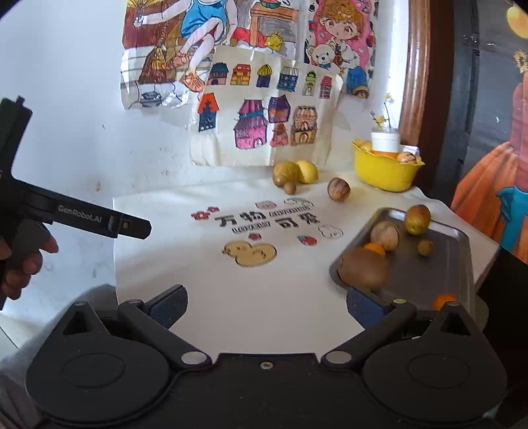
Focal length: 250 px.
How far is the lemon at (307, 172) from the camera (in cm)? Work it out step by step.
True size ≈ 5.5 cm
Edges: (305, 160), (310, 183)
Apparent size = √((310 − 305)² + (183 − 160)²) = 24 px
Depth = focal length × true size / apparent size = 250 × 5.5 / 24 = 57.3 cm
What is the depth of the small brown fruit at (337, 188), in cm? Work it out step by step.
True size ≈ 4.8 cm
Edges: (327, 185), (349, 193)
Apparent size = √((349 − 327)² + (193 − 185)²) = 23 px
Depth = focal length × true size / apparent size = 250 × 4.8 / 23 = 52.2 cm
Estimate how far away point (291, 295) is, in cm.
26.6
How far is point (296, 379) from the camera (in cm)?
4.9
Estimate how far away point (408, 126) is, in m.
0.591
